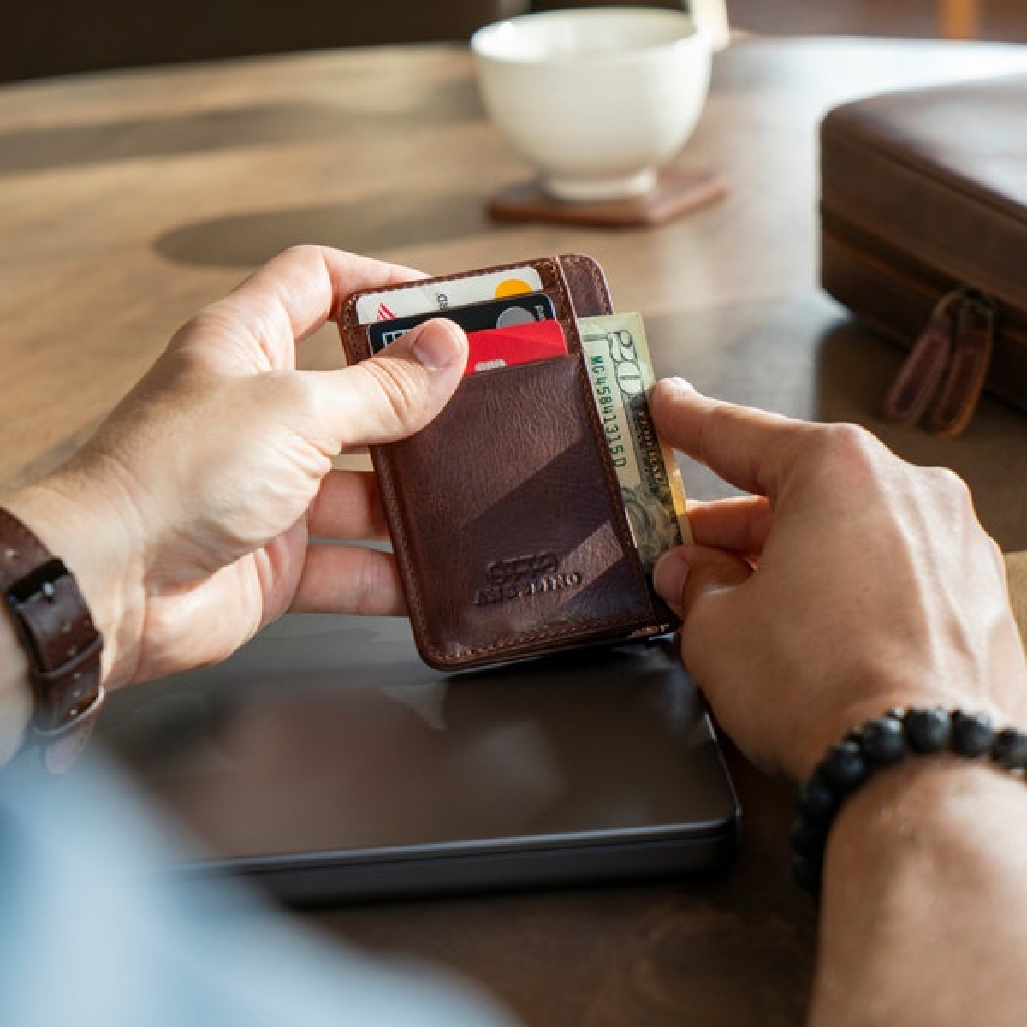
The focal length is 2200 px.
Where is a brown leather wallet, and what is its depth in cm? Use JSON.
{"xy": [514, 502], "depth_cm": 64.5}
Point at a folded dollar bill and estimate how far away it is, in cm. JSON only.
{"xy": [634, 430], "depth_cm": 66.4}
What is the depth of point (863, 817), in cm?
54.1
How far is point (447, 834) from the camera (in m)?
0.562
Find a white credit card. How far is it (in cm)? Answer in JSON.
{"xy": [445, 293], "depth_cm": 66.7}
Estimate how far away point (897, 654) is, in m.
0.572
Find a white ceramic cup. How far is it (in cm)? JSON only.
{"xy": [594, 93], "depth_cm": 93.4}
